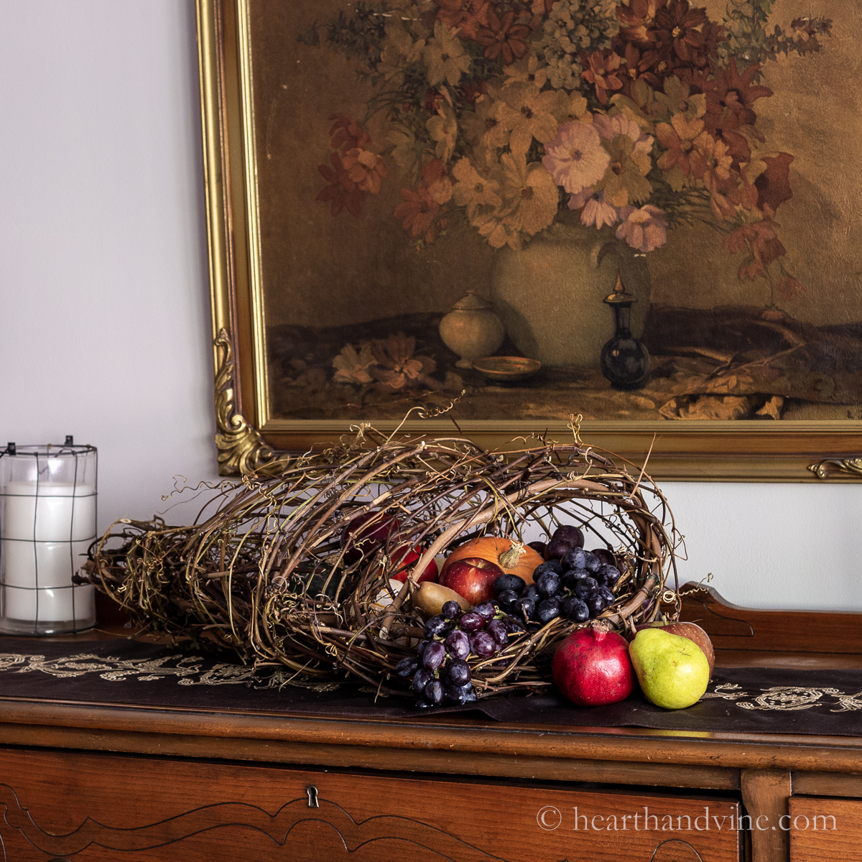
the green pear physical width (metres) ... 0.07
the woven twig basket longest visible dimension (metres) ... 0.64
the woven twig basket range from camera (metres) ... 1.30
